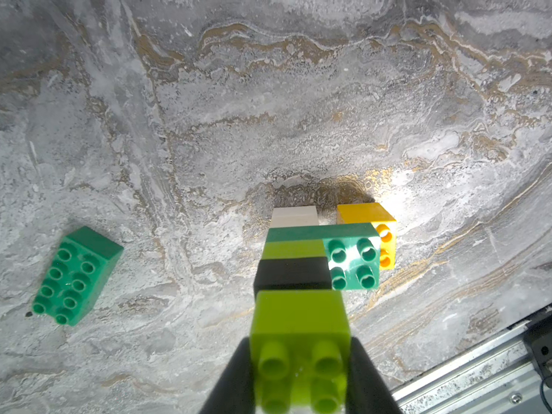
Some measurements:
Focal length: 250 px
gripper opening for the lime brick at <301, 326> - 3 cm
